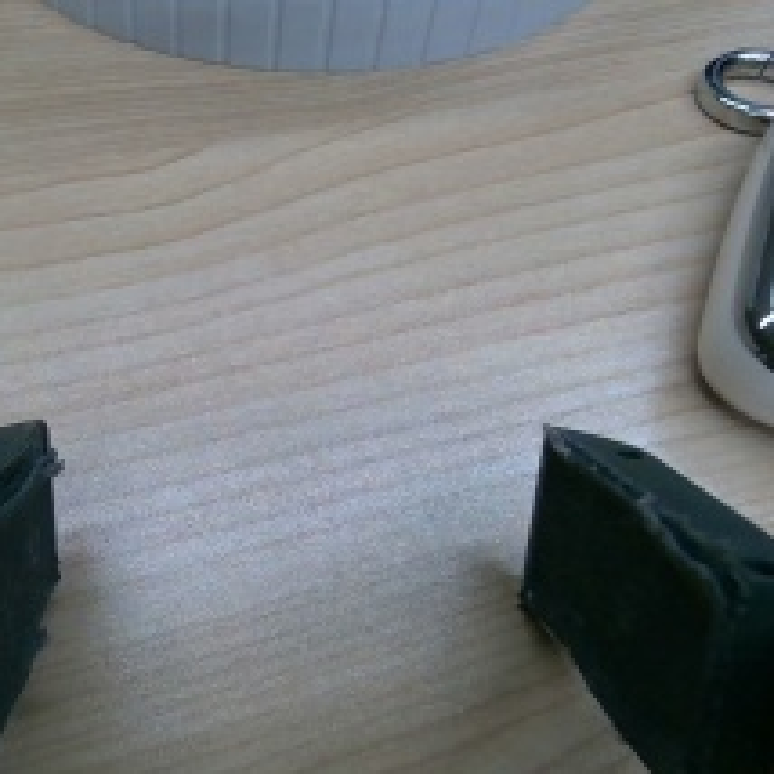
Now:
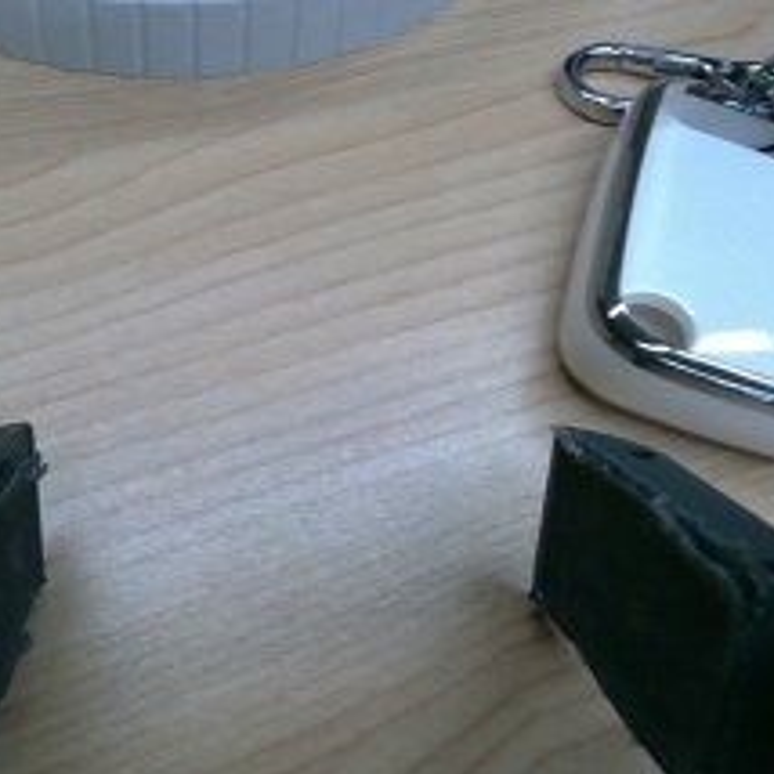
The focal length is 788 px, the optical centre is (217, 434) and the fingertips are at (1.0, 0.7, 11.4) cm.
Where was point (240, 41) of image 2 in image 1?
[372, 38]
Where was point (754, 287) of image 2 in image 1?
out of view
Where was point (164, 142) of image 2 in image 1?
[293, 136]
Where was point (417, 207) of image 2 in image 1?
[549, 210]
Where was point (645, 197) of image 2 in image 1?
out of view
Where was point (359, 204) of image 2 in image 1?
[489, 204]
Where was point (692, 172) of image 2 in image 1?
out of view
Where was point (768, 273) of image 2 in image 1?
out of view
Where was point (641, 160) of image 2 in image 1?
out of view
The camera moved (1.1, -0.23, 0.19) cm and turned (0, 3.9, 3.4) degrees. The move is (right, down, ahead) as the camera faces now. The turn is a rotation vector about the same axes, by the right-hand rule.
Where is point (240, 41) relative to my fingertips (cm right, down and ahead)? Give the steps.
In image 1: (372, 38)
Lens distortion: small
Corrected for the turn = (372, 38) rotated by (0, -3.9, -3.4) degrees = (294, 35)
Parallax in x = 294 − 240 = 54 px
Pixels from centre = 294 − 217 = 77 px
Depth = (focal length × move right − pixels from centre × move ahead) / parallax = (788 × 1.1 − 77 × 0.19) / 54 = (866.8 − 14.63) / 54 = 852.17 / 54 = 15.8 cm
Right of the camera = (x − centre x) × depth / focal length = (240 − 217) × 15.8 / 788 = 0.5 cm
Down from the camera = (y − centre y) × depth / focal length = (41 − 434) × 15.8 / 788 = -7.9 cm
Offset = (right, down, depth) − fingertips = (0.5, -7.9, 15.8) − (1.0, 0.7, 11.4) = (-0.5, -8.6, 4.4) cm
Between the fingers? no
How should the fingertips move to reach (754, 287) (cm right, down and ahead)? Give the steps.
In image 1: out of view, so can't triangulate
Estimated depth ≈ 11.9 cm
Right of the camera = (x − centre x) × depth / focal length = (754 − 217) × 11.9 / 788 = 8.1 cm
Down from the camera = (y − centre y) × depth / focal length = (287 − 434) × 11.9 / 788 = -2.2 cm
Offset = (right, down, depth) − fingertips = (8.1, -2.2, 11.9) − (1.0, 0.7, 11.4) = (7.1, -2.9, 0.5) cm
Between the fingers? no
